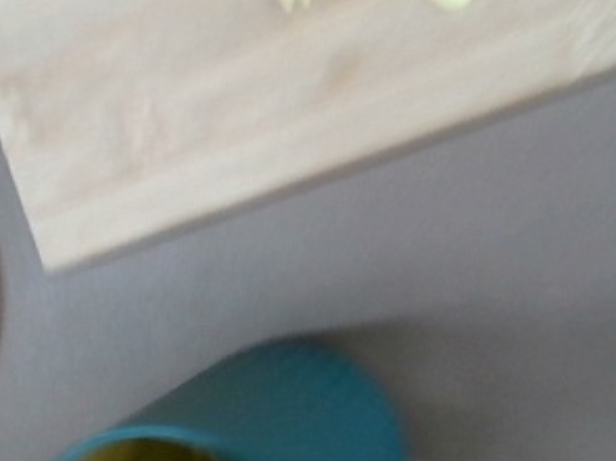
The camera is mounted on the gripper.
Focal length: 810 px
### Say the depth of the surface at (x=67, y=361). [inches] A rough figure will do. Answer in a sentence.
The camera sees the surface at (x=67, y=361) at a depth of 12 in.

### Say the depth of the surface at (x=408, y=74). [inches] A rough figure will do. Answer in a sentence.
The camera sees the surface at (x=408, y=74) at a depth of 9 in.

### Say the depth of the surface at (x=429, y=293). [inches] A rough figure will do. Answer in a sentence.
The camera sees the surface at (x=429, y=293) at a depth of 10 in.

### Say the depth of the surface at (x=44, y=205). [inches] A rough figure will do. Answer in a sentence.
The camera sees the surface at (x=44, y=205) at a depth of 10 in.

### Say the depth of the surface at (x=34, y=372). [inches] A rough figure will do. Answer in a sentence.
The camera sees the surface at (x=34, y=372) at a depth of 13 in.

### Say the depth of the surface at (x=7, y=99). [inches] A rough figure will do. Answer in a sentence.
The camera sees the surface at (x=7, y=99) at a depth of 10 in.

